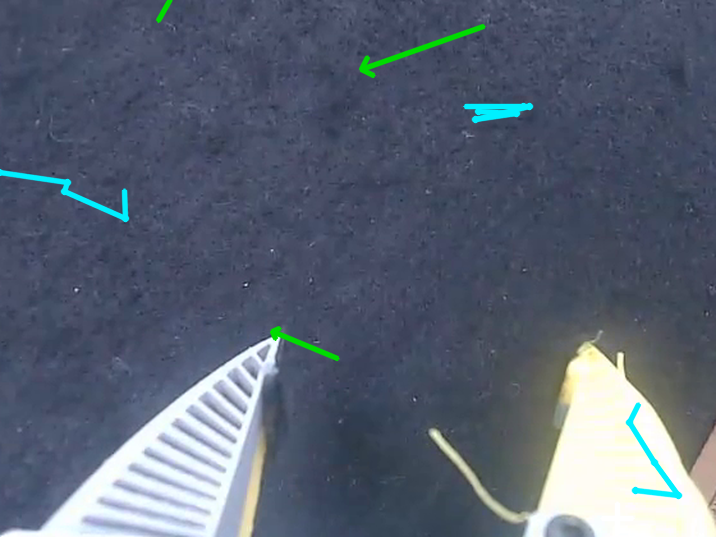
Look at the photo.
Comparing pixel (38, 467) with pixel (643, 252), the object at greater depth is pixel (643, 252).
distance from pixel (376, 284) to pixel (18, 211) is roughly 11.0 cm
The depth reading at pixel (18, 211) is 17.3 cm.
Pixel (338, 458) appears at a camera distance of 17.1 cm.
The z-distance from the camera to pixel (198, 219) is 18.3 cm.
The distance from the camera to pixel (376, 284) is 18.9 cm.
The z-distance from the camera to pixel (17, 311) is 16.5 cm.
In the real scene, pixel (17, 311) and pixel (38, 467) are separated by 4.4 cm, point to point.
